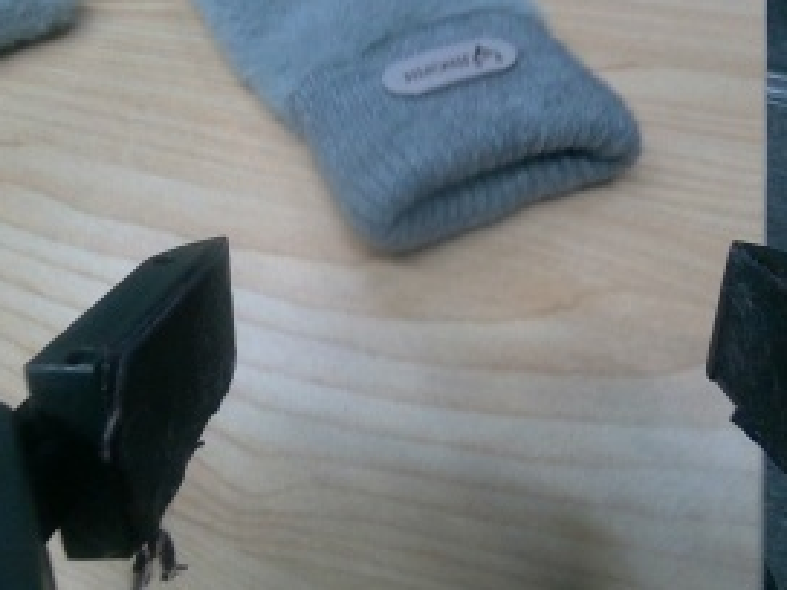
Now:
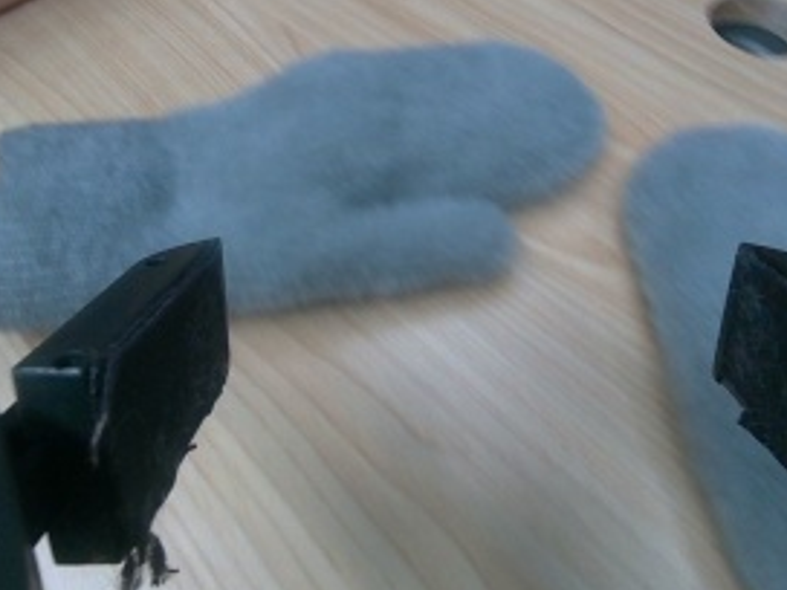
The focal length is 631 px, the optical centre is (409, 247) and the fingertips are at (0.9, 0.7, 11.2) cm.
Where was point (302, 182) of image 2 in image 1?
out of view
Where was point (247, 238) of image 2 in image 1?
out of view
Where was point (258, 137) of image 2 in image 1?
out of view
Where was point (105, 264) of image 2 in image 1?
out of view
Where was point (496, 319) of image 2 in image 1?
[73, 55]
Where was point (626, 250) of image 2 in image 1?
out of view
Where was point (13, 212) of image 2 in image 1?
out of view
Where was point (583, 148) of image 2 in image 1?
out of view
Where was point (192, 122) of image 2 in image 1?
out of view
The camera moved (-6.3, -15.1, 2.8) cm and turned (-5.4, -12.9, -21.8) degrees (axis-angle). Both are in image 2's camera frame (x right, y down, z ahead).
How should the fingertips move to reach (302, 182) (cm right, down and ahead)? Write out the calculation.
Match in image 1: out of view, so can't triangulate
Depth by eye ≈ 21.5 cm
Right of the camera = (x − centre x) × depth ÷ focal length = (302 − 409) × 21.5 ÷ 631 = -3.6 cm
Down from the camera = (y − centre y) × depth ÷ focal length = (182 − 247) × 21.5 ÷ 631 = -2.2 cm
From the fingertips = (right, down, depth) − fingertips = (-3.6, -2.2, 21.5) − (0.9, 0.7, 11.2) = (-4.5, -2.9, 10.3) cm
Between the fingers? no
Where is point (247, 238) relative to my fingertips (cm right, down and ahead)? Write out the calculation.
Match in image 1: out of view, so can't triangulate
Depth by eye ≈ 20.4 cm
Right of the camera = (x − centre x) × depth ÷ focal length = (247 − 409) × 20.4 ÷ 631 = -5.2 cm
Down from the camera = (y − centre y) × depth ÷ focal length = (238 − 247) × 20.4 ÷ 631 = -0.3 cm
From the fingertips = (right, down, depth) − fingertips = (-5.2, -0.3, 20.4) − (0.9, 0.7, 11.2) = (-6.1, -1.0, 9.2) cm
Between the fingers? no
